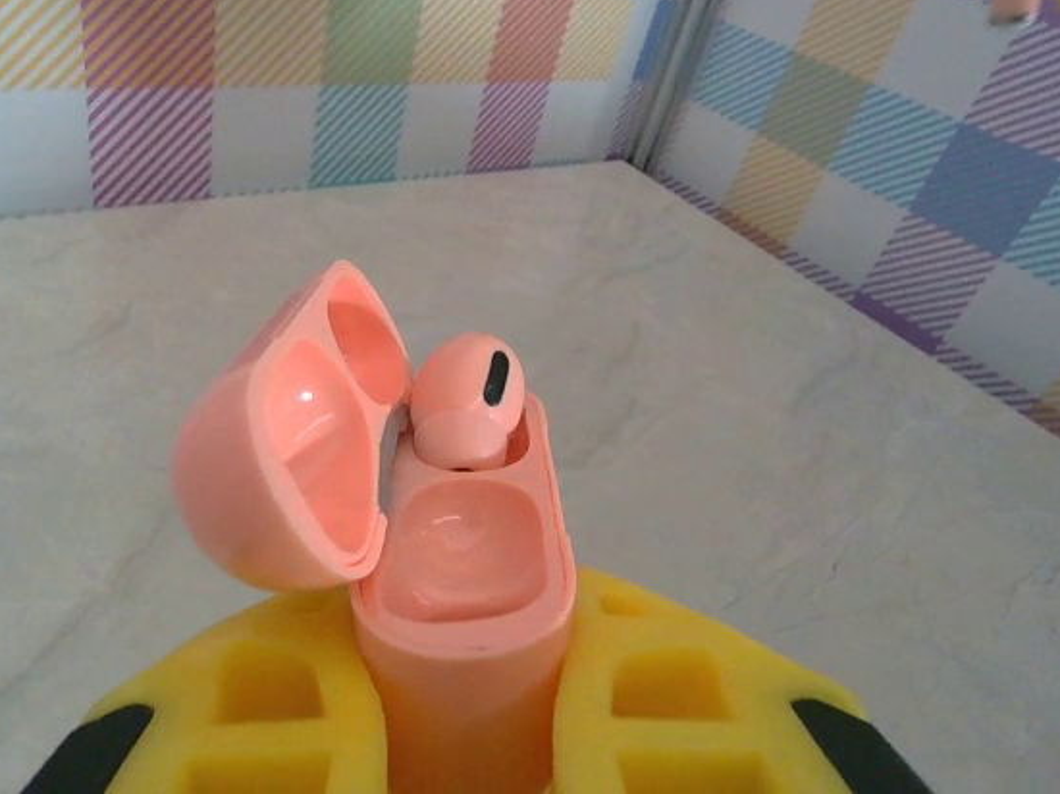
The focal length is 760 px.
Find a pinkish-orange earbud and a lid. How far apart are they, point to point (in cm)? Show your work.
Pinkish-orange earbud: at (467, 399), depth ≈ 9.4 cm
Lid: at (313, 403), depth ≈ 7.9 cm
Offset in the image plane ≈ 1.6 cm
Depth offset = 9.4 − 7.9 = 1.5 cm
Distance = √(offset in the image plane² + depth offset²) = √(1.6² + 1.5²) = 2.2 cm
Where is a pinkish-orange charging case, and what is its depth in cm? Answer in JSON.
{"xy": [459, 571], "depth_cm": 7.5}
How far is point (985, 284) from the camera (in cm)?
66.0
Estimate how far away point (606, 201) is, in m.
0.748
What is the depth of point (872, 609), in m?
0.385
